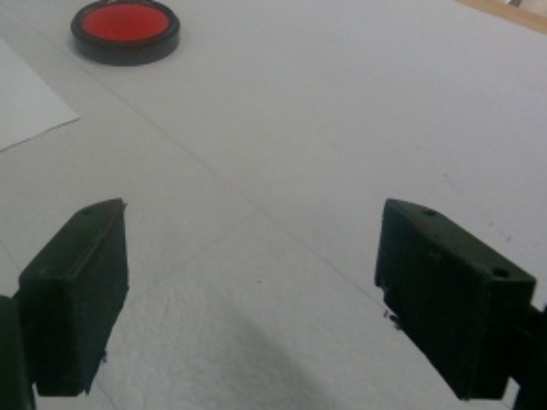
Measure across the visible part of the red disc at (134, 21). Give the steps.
Physical size ~ 5.6 cm
Edges: (82, 21), (169, 21)
Size in pixels = 169 - 82 = 87 px
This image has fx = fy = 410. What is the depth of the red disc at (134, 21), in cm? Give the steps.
Depth = focal length * physical size / size in pixels = 410 * 5.6 / 87 = 26.4 cm
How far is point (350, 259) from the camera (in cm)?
16.6
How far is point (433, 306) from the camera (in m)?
0.079
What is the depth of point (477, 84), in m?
0.259
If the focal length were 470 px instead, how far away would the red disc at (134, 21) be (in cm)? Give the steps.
Depth = focal length * physical size / size in pixels = 470 * 5.6 / 87 = 30.3 cm
